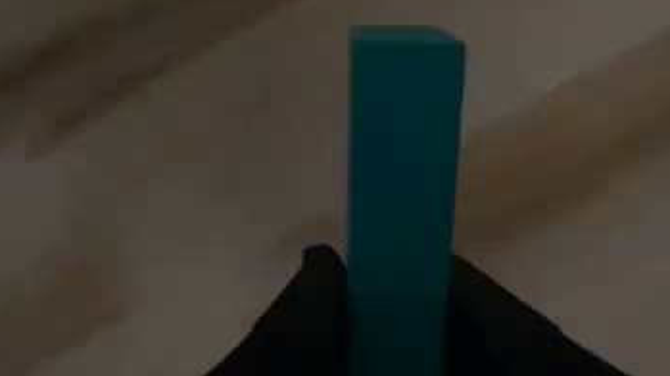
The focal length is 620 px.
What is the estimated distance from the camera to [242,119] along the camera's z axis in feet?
0.429

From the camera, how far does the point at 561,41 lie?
13.0cm

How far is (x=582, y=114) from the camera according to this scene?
134 mm

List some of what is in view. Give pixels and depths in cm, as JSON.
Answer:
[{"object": "slim teal bar", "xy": [404, 227], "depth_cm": 8.0}]

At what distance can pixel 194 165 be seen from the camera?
5.22 inches

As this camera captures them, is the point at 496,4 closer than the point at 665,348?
Yes

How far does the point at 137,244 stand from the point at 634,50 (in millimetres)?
115

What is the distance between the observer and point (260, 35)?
127 mm

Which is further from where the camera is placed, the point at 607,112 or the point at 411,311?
the point at 607,112

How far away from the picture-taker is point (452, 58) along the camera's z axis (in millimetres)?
74

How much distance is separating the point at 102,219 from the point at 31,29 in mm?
42

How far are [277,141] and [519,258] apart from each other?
0.060 metres

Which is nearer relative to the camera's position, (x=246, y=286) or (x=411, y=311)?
(x=411, y=311)

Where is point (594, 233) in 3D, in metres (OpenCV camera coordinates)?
(0.059, 0.010, 0.140)

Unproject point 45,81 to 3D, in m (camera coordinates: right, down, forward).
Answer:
(-0.060, -0.022, 0.127)

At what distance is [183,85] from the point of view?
128 millimetres

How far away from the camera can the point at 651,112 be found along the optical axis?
134 mm

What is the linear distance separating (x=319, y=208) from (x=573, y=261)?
0.194 ft
